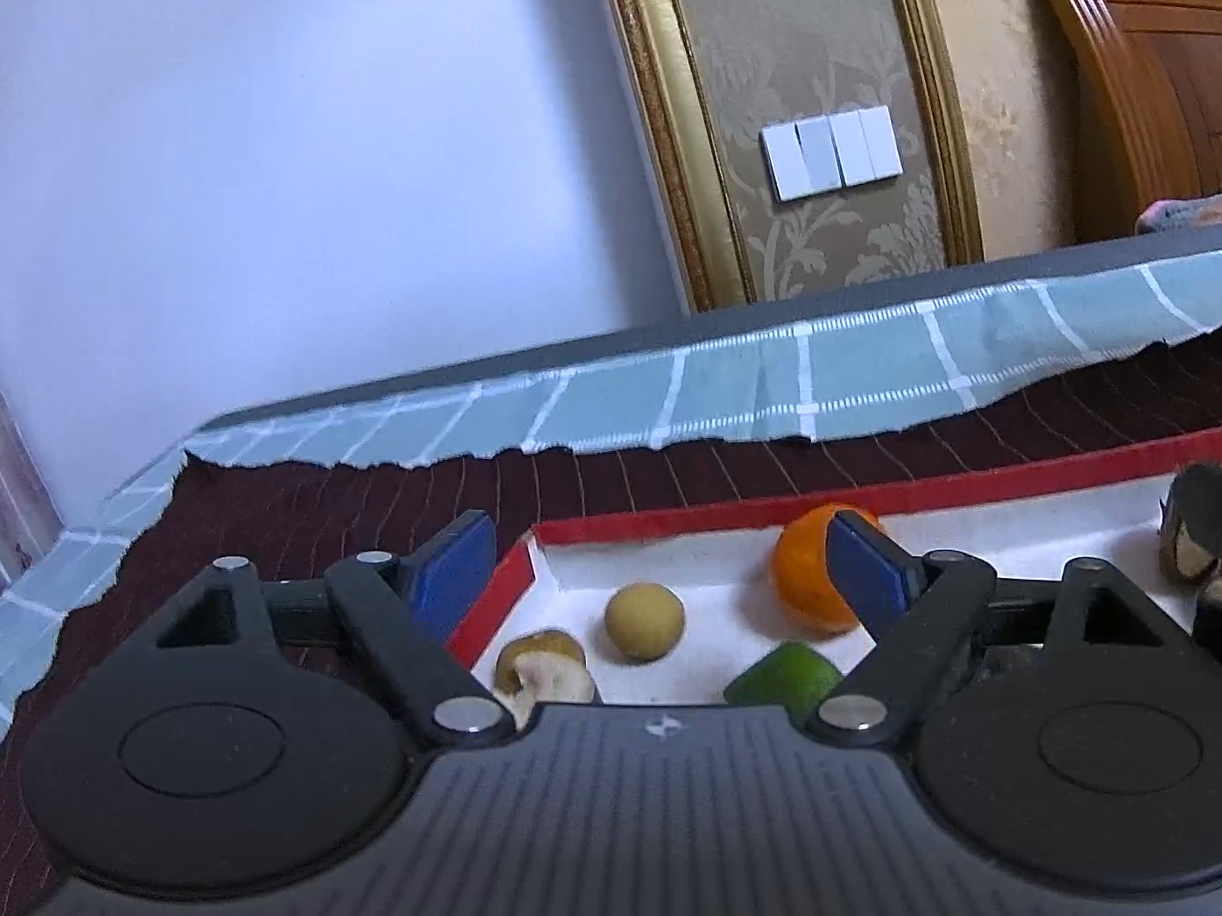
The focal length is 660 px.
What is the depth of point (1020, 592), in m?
0.088
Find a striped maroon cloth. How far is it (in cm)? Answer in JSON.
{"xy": [296, 517], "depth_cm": 38.9}
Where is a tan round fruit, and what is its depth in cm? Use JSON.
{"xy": [641, 613], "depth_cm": 21.5}
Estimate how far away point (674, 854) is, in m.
0.042
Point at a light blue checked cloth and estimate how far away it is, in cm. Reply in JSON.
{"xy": [909, 363], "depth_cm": 38.9}
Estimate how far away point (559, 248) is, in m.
0.853
